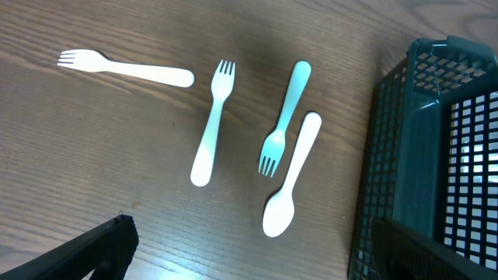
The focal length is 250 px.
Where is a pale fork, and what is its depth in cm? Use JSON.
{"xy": [222, 84], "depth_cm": 31.2}
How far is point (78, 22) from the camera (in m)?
0.309
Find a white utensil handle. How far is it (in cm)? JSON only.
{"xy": [312, 124], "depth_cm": 32.0}
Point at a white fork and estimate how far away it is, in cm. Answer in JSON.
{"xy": [87, 61], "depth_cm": 29.8}
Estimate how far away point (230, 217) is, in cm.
29.0
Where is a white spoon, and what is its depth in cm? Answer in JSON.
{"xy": [278, 210], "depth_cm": 29.3}
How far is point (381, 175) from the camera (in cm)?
27.2
